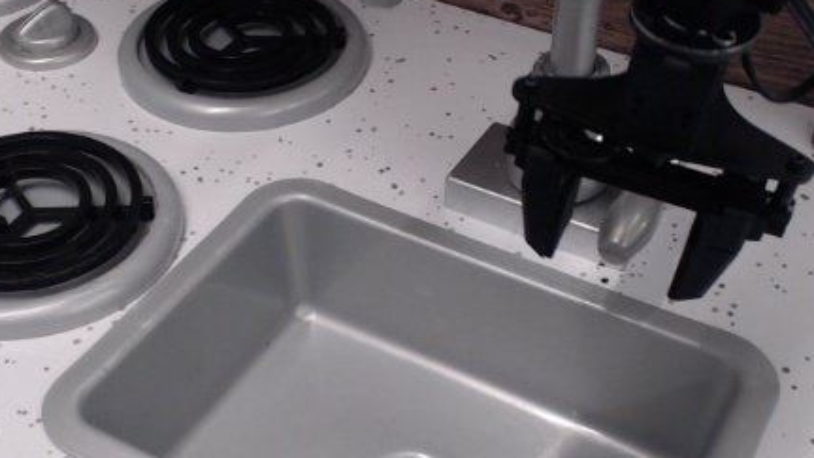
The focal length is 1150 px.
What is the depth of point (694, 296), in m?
0.415
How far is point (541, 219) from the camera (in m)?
0.417
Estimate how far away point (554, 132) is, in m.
0.398
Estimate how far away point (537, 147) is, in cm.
39.6
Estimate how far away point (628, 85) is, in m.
0.366
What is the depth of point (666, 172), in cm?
39.7
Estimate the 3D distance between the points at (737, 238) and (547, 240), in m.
0.070
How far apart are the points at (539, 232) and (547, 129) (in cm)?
4.2
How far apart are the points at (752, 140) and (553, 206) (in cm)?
7.1
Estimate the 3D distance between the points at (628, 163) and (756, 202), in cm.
4.5
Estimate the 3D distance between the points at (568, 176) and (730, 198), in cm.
5.6
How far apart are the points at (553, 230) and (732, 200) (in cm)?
6.6
